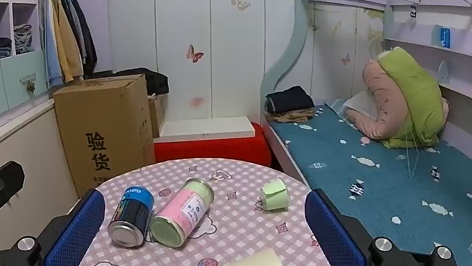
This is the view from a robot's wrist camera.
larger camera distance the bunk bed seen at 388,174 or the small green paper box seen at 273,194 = the bunk bed
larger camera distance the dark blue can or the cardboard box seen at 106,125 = the cardboard box
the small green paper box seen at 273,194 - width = 5.7 cm
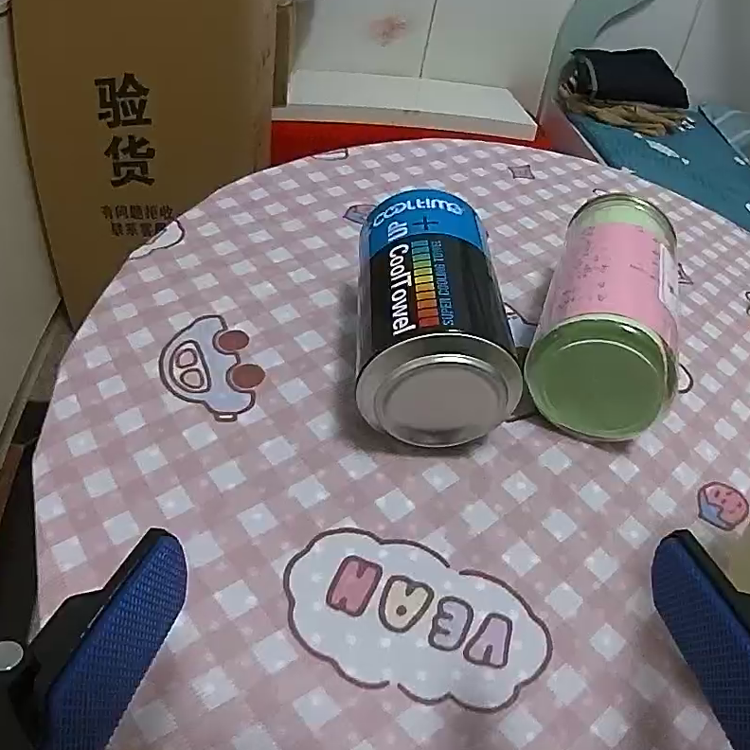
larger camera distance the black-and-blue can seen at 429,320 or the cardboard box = the cardboard box
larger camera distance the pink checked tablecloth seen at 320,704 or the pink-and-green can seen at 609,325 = the pink-and-green can
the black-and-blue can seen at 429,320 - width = 5.9 cm
